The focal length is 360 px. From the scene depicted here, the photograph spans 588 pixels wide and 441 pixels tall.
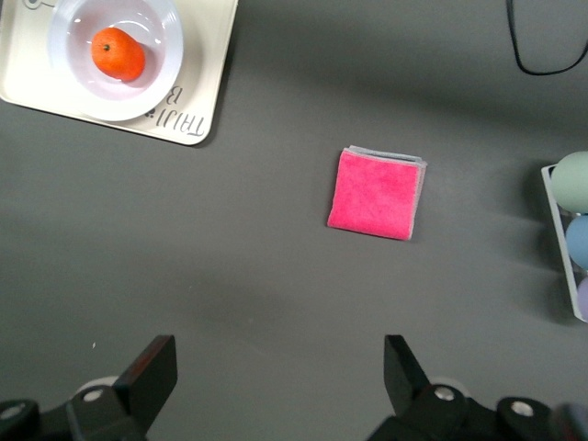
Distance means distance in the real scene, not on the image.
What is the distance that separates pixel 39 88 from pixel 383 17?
560mm

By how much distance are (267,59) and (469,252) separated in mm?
418

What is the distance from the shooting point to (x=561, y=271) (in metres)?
0.510

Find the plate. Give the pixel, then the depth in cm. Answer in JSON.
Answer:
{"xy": [157, 84], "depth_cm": 55.4}

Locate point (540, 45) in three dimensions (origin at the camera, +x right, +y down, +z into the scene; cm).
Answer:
(34.0, -24.6, 49.2)

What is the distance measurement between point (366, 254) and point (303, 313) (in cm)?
13.5

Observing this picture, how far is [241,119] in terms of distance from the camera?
1.796 feet

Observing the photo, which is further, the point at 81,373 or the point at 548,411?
the point at 81,373

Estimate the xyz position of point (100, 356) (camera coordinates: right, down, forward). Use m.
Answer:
(-0.335, 0.229, 0.602)

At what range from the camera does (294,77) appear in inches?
21.01

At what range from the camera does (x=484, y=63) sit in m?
0.502

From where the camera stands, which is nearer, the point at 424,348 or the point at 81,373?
the point at 424,348

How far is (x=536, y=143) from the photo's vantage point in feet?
1.645

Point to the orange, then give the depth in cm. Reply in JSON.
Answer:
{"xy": [118, 54], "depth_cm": 50.5}

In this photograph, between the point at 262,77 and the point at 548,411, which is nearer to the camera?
the point at 548,411

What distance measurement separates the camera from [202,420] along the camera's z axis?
23.16 inches

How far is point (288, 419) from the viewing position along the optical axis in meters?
0.571

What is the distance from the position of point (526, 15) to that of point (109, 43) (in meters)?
0.588

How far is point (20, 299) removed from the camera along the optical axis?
61.3 cm
